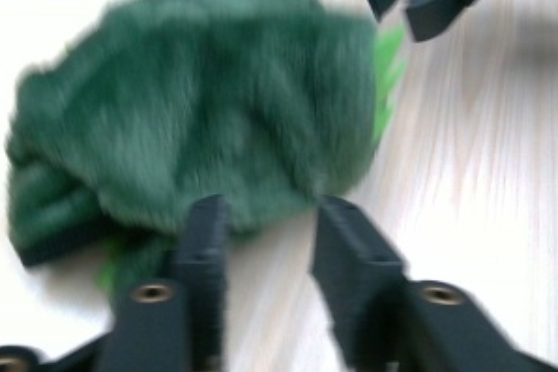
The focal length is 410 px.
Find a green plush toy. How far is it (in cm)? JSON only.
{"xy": [214, 96], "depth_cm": 15.1}
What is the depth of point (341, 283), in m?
0.084
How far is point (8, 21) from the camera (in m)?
0.267
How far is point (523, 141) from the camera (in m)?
0.221
